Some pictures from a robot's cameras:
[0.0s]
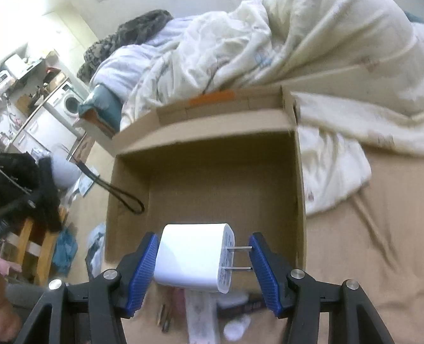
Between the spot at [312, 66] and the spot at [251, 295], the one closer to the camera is the spot at [251, 295].
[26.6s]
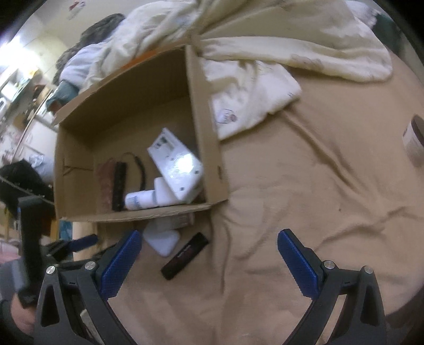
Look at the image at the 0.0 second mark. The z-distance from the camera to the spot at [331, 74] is 30.2 centimetres.
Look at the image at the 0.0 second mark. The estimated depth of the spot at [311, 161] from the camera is 31.1 centimetres.
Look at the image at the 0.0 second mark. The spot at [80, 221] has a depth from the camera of 126.5 centimetres.
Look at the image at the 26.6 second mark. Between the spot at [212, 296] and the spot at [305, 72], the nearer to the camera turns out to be the spot at [212, 296].
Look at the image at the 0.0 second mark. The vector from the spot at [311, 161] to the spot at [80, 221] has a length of 160.2 centimetres.
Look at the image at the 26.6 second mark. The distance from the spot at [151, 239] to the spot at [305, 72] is 38.8 centimetres.
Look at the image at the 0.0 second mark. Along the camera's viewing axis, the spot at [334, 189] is 26.5 centimetres out.
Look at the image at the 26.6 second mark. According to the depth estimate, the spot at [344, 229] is 13.9 centimetres from the camera.
